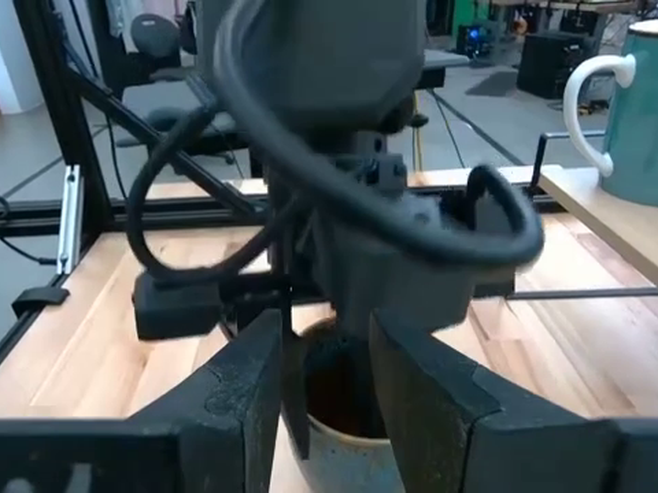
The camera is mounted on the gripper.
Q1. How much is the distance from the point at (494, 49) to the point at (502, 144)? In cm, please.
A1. 264.0 cm

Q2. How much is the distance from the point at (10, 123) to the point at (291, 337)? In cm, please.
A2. 542.8 cm

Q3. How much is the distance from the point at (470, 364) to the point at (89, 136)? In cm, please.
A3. 63.2 cm

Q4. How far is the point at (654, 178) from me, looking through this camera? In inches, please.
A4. 13.7 in

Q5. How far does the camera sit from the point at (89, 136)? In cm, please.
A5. 57.7 cm

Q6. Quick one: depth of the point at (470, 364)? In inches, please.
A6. 3.1 in

